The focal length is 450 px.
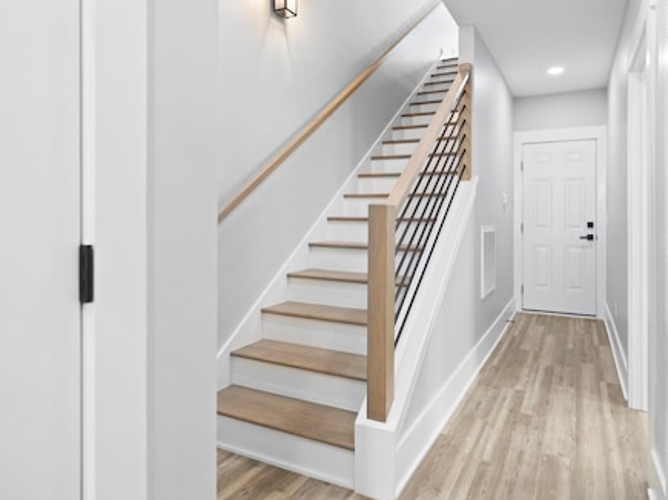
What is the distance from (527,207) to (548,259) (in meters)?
0.64

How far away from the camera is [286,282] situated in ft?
9.90

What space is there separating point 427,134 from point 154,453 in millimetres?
1838

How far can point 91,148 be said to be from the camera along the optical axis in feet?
2.80

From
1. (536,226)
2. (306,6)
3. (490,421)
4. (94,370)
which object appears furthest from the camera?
(536,226)

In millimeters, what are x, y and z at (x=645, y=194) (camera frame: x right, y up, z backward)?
(1850, 332, -2436)

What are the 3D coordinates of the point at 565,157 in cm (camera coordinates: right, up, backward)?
(258, 104, -465)

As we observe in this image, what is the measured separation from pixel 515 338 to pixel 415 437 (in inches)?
93.8

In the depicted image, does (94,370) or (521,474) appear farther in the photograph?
(521,474)

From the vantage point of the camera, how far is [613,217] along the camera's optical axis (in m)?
3.53

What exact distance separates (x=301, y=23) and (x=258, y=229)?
1.48m

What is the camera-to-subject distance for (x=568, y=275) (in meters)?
4.73

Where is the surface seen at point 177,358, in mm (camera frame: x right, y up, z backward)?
(-308, -214, -969)

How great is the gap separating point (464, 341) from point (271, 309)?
1.26 metres

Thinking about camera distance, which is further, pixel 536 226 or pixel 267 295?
pixel 536 226

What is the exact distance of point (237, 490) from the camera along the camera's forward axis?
6.61ft

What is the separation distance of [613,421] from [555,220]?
285cm

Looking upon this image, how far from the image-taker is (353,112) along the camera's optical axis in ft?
11.9

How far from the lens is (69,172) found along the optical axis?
0.84 m

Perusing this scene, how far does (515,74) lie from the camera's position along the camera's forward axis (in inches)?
161

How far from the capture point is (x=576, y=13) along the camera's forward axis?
109 inches

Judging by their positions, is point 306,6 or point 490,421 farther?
point 306,6

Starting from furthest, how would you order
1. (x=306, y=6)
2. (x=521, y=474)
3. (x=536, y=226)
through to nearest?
(x=536, y=226), (x=306, y=6), (x=521, y=474)
